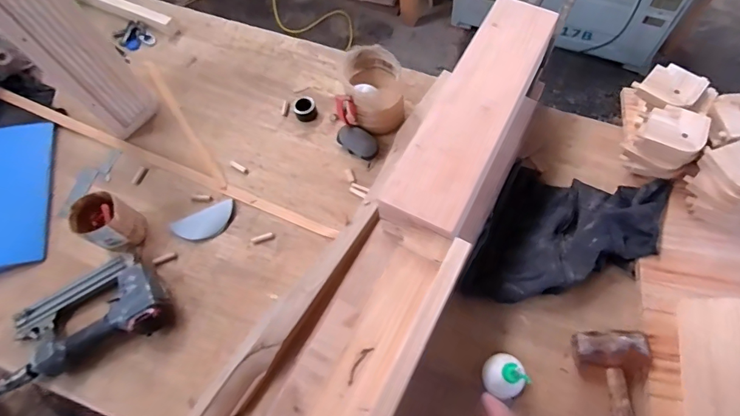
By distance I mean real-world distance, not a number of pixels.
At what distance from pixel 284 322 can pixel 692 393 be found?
2.029ft

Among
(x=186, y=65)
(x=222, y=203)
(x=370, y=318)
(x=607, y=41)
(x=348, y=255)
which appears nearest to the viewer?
(x=370, y=318)

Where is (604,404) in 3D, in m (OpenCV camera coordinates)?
(0.357, 0.299, 0.617)

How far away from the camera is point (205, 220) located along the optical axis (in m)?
0.807

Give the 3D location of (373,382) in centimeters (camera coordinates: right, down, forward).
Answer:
(0.8, 24.3, 60.0)

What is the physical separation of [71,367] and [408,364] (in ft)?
1.760

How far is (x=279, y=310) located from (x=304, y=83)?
498mm

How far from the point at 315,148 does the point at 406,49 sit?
50.31 inches

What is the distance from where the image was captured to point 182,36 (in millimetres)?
1012

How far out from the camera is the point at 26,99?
0.906 m

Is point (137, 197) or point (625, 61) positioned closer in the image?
point (137, 197)

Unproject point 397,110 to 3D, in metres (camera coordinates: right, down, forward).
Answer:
(0.060, -0.200, 0.852)

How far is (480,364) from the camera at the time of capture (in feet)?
2.192

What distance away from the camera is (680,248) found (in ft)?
2.239

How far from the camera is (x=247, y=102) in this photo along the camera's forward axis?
36.16 inches

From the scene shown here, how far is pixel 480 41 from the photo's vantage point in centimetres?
71.5

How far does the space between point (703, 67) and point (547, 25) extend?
1.788m

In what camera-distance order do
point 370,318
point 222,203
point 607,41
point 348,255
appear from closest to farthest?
point 370,318 < point 348,255 < point 222,203 < point 607,41

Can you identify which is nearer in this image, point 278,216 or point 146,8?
point 278,216

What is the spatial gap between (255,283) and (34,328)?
0.329m

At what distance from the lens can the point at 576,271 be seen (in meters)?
0.665

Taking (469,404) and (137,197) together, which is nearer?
(469,404)

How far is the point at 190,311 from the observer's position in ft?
2.429
